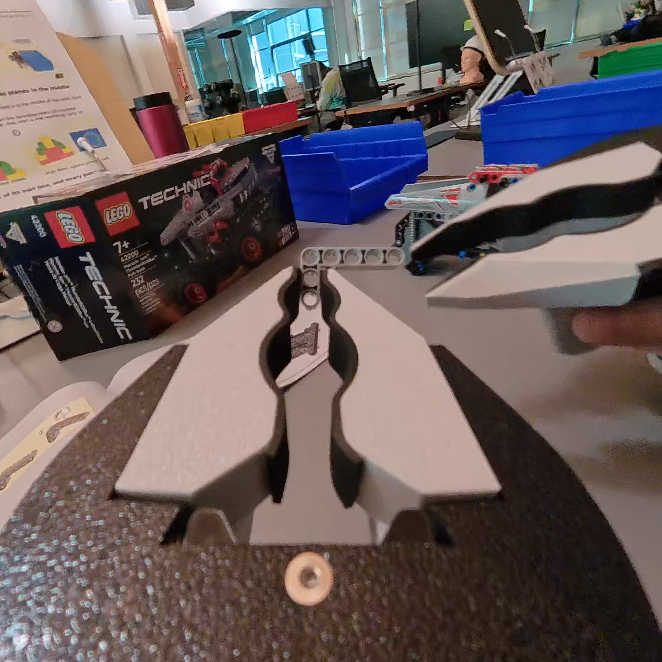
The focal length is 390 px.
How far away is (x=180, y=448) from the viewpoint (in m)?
0.071

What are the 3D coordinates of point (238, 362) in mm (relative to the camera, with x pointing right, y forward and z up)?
(-22, 91, -7)

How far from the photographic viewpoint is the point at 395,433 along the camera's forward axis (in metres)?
0.076

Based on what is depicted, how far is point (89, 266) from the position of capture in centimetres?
31.9

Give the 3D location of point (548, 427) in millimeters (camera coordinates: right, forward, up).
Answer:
(113, 211, -50)

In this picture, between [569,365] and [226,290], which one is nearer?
[569,365]

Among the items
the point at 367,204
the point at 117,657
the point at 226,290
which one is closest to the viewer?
the point at 117,657

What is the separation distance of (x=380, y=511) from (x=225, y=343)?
2.05 inches

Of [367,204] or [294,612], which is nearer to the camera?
[294,612]

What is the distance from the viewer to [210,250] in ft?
1.336

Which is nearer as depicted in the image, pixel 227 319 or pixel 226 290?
pixel 227 319

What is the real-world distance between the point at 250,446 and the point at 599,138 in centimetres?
66.4

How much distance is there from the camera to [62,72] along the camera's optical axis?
0.412m

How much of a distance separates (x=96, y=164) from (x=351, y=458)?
0.489m

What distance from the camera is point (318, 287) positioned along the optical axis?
147 mm

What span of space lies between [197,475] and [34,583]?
24 millimetres

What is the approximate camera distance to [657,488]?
177 millimetres

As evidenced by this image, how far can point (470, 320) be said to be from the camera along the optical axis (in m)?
0.304

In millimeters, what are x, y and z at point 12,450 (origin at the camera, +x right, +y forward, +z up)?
(-207, 244, -77)

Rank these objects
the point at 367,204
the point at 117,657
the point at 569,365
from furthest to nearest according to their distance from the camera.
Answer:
1. the point at 367,204
2. the point at 569,365
3. the point at 117,657

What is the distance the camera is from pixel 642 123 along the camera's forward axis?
0.502 meters

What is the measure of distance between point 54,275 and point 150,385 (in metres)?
0.314

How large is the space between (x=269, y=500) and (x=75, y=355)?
0.273m
